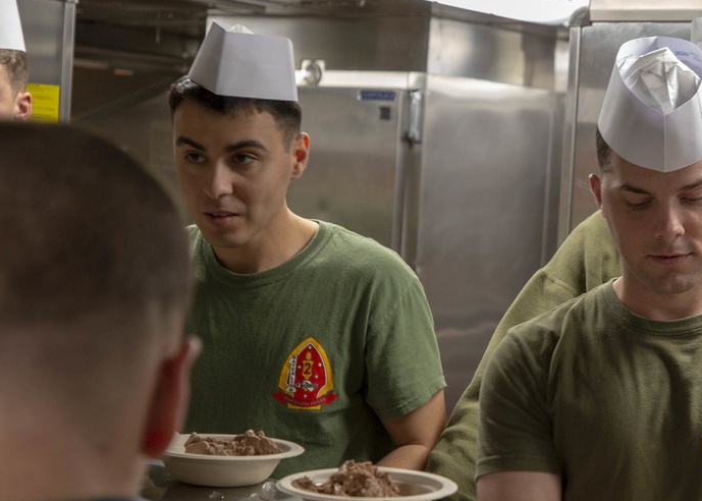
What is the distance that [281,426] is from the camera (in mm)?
1992

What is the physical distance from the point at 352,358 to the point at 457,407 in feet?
0.67

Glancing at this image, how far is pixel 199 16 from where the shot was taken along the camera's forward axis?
4707mm

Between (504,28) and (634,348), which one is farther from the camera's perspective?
(504,28)

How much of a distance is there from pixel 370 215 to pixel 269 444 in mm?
2892

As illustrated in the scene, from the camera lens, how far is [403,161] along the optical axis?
4.35m

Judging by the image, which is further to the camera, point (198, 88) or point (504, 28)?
point (504, 28)

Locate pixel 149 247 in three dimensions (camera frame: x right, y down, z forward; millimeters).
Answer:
(-122, -2, 689)

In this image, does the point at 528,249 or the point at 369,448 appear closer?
the point at 369,448

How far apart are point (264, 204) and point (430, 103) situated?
8.04 feet

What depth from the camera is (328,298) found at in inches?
79.9

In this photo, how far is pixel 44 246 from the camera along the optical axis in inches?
24.9

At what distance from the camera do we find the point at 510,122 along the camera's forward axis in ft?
15.5

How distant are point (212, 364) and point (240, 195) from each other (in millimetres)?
308

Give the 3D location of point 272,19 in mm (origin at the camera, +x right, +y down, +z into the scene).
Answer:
(-330, -970, 4824)

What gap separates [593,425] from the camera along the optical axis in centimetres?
165

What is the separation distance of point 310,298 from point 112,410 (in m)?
1.38

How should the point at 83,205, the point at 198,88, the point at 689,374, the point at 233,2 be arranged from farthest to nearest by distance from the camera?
the point at 233,2 > the point at 198,88 > the point at 689,374 > the point at 83,205

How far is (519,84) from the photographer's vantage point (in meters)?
4.77

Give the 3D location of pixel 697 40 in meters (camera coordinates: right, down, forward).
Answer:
(0.71, -0.43, 2.39)

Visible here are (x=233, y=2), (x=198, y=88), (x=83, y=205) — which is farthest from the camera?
(x=233, y=2)

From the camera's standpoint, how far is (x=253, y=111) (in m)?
2.02

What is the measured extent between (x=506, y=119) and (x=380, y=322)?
285cm
